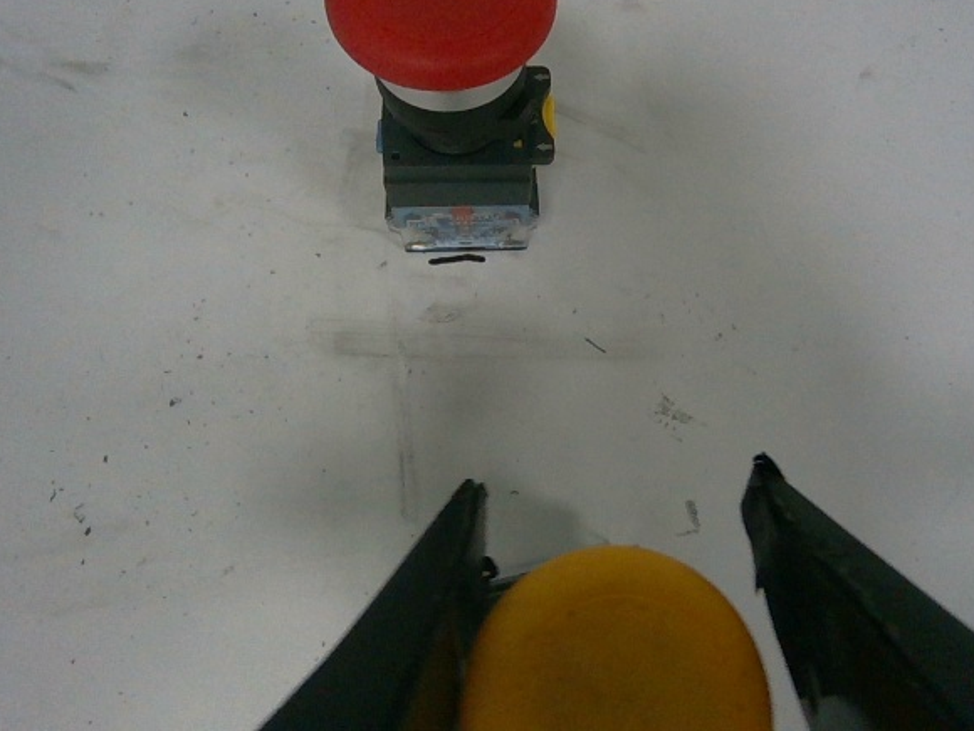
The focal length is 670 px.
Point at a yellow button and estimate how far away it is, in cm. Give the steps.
Pixel: (612, 639)
Edges: (479, 638), (749, 638)
Size in the image = 749 − 479 = 270 px
Real size ≈ 3.1 cm
Depth = focal length × real size ÷ size in the image = 670 × 3.1 ÷ 270 = 7.7 cm
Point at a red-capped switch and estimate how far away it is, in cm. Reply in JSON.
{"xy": [440, 9], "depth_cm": 10.7}
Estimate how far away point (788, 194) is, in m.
0.185
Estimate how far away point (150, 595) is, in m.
0.147
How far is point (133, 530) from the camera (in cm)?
15.1
